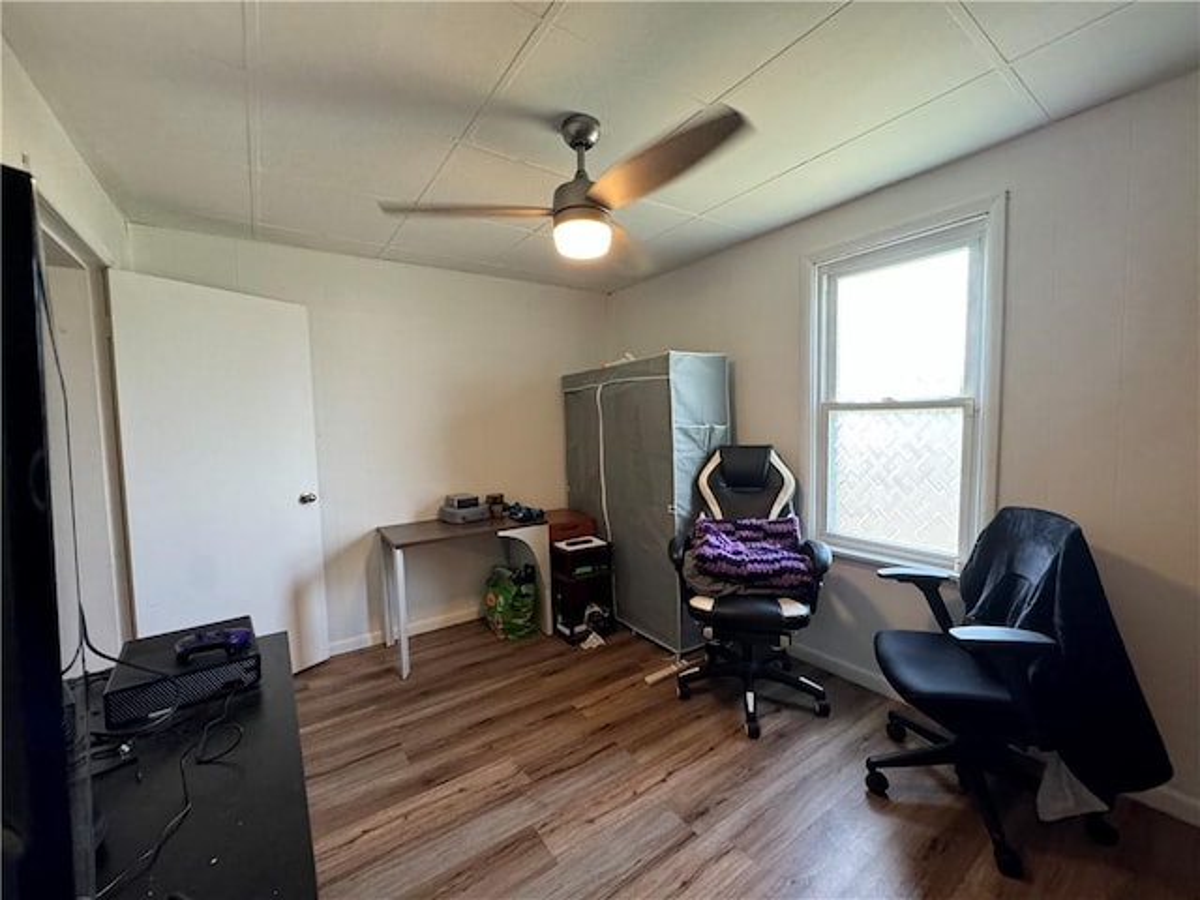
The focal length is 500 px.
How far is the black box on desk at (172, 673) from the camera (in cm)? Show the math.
Edge pixels: (102, 695), (260, 654)
True size ≈ 39.1 cm
Size in the image = √((260 - 102)² + (695 - 654)²) = 163 px
Depth = focal length · true size / size in the image = 500 · 39.1 / 163 = 119.9 cm
